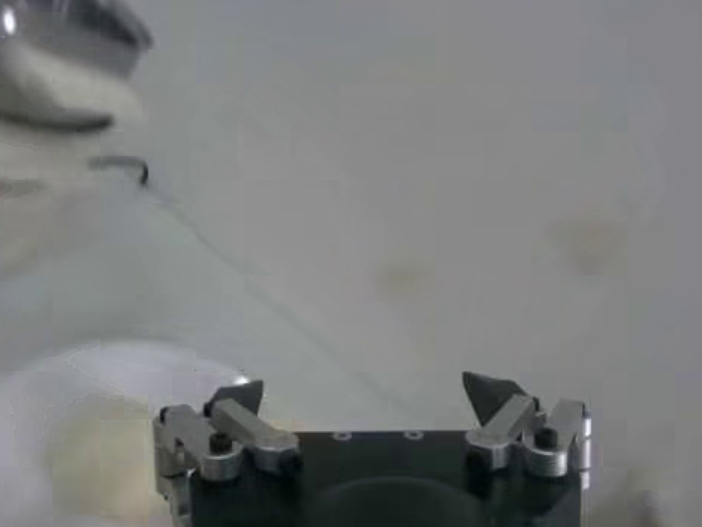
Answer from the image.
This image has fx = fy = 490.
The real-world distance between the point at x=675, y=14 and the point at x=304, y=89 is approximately 41.9 centimeters.
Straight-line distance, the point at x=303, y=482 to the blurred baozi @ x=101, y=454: 25.7 centimeters.
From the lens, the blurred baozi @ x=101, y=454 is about 33.2 centimeters away.
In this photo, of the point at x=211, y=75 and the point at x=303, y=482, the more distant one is the point at x=211, y=75.
